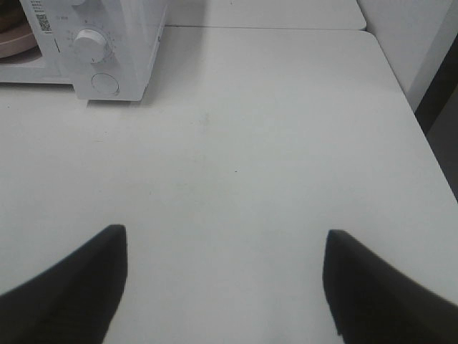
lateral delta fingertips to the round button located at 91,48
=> That's 15.8 cm left.
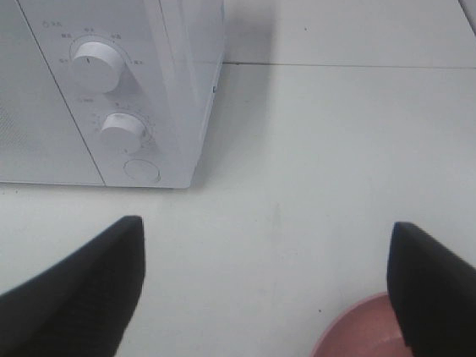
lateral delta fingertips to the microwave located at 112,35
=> That's 11.3 cm left.
